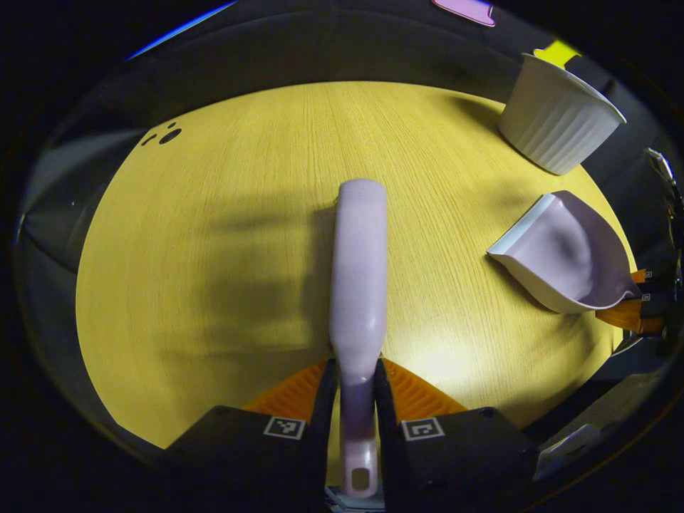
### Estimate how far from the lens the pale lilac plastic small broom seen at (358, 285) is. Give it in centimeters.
11.1 centimeters

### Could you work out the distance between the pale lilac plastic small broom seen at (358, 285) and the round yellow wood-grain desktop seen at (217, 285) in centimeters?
13.7 centimeters

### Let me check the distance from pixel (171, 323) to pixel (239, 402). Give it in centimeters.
10.6 centimeters

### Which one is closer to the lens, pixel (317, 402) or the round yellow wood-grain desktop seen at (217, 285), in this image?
Pixel (317, 402)

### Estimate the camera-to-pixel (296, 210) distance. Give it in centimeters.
20.7 centimeters

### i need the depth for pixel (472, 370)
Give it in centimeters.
15.4 centimeters

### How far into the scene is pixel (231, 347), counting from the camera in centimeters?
16.2 centimeters

